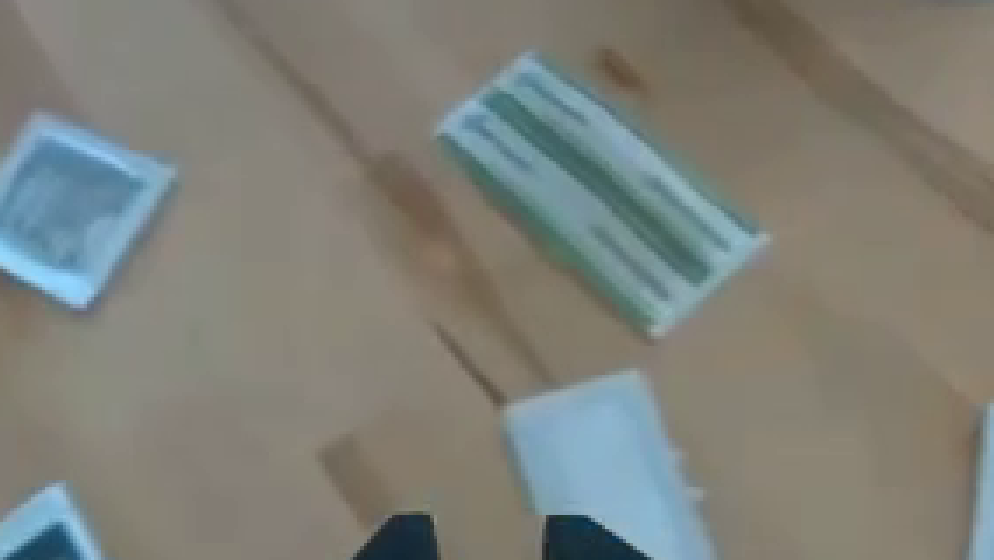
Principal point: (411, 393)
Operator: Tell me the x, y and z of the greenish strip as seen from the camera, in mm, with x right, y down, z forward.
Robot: [52, -52, 298]
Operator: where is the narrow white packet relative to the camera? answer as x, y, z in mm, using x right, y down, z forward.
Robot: [51, 22, 270]
